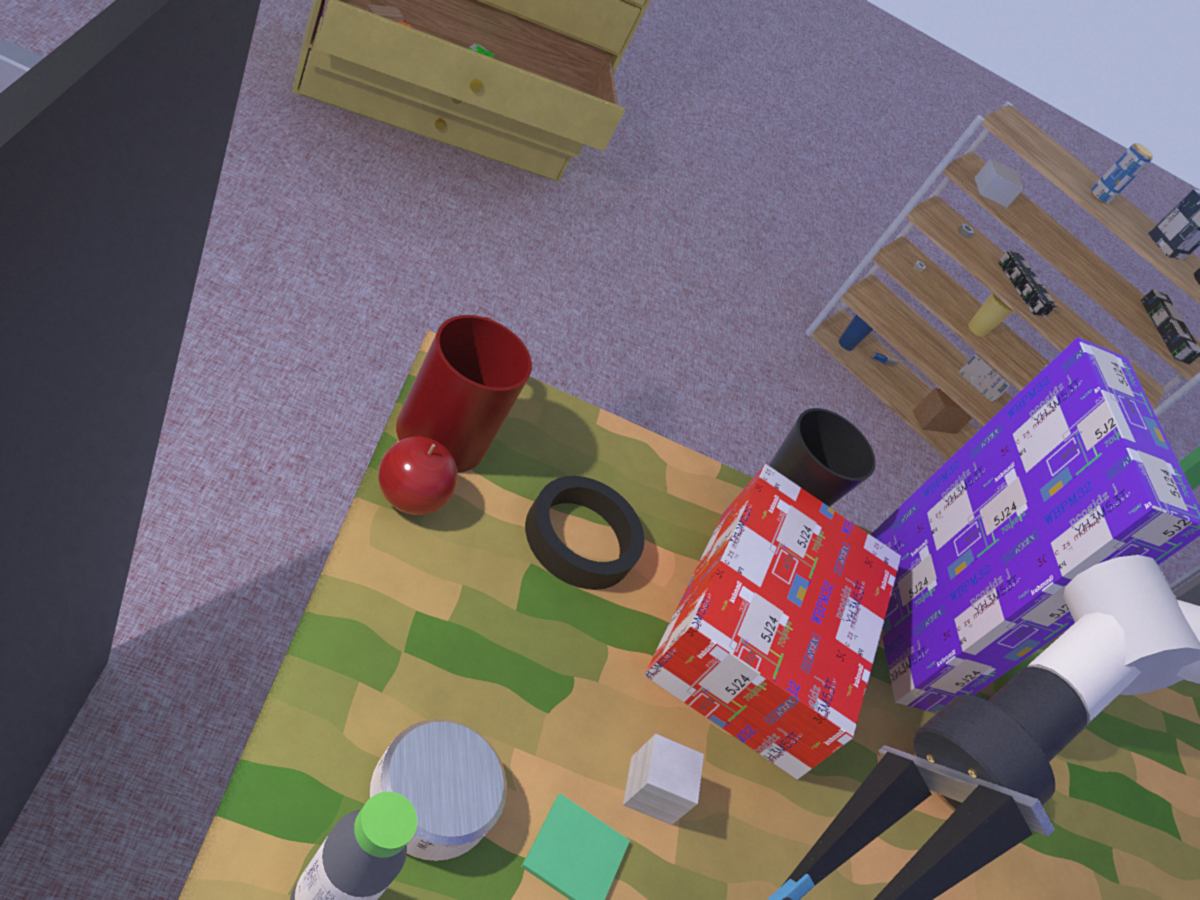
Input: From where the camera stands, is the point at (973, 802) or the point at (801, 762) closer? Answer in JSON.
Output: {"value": "point at (973, 802)"}
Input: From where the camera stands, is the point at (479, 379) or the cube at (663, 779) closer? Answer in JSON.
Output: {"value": "cube at (663, 779)"}
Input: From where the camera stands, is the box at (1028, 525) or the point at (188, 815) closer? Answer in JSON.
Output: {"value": "box at (1028, 525)"}
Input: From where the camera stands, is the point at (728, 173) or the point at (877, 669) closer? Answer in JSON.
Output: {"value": "point at (877, 669)"}
